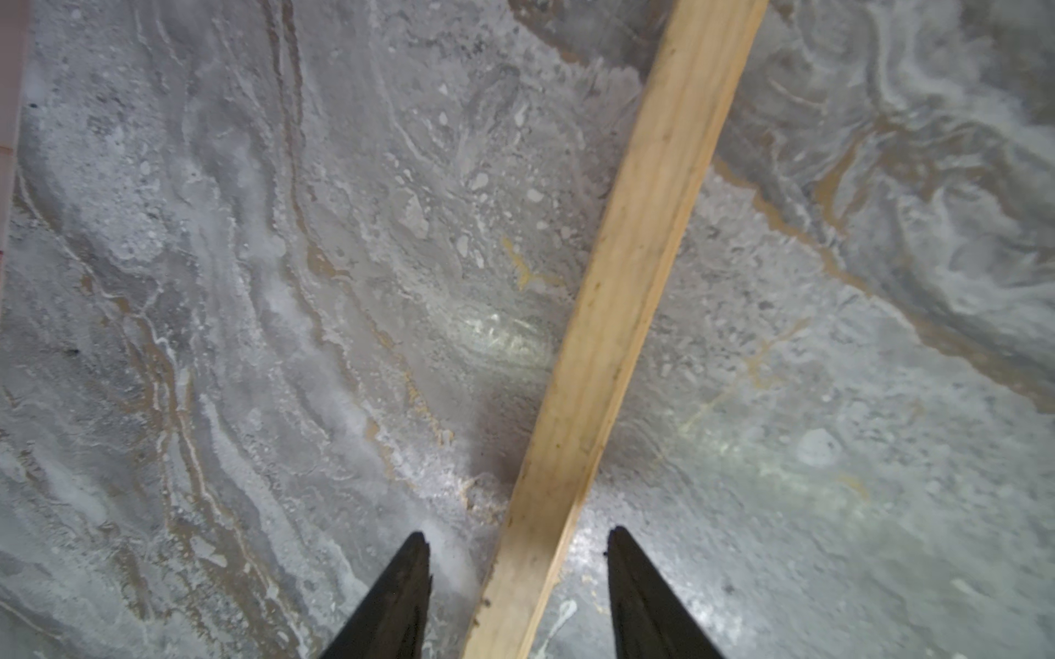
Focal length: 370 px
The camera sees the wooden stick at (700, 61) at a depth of 3.2 inches.
